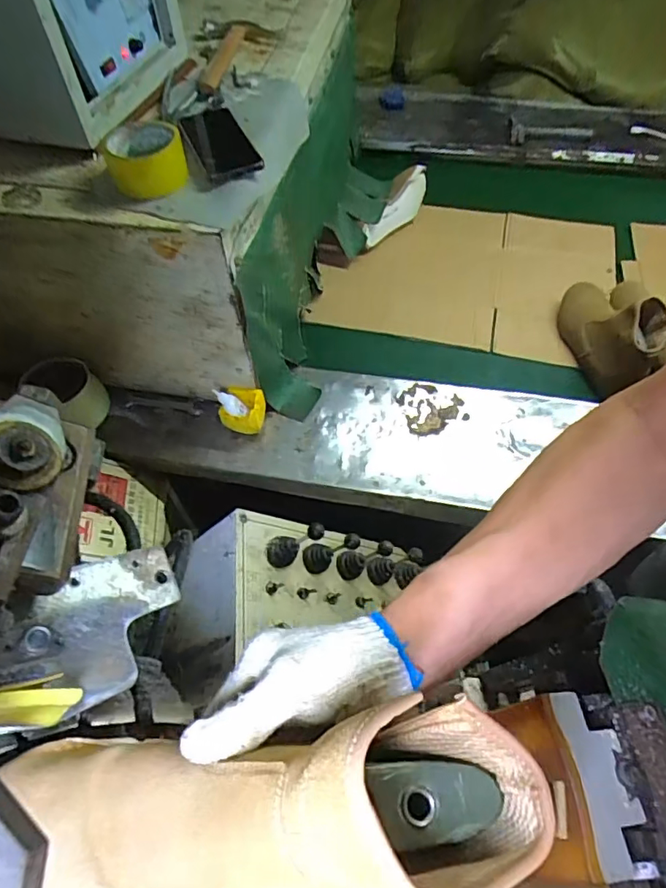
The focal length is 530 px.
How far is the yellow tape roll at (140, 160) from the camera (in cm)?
68.3
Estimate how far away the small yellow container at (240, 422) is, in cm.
88.4
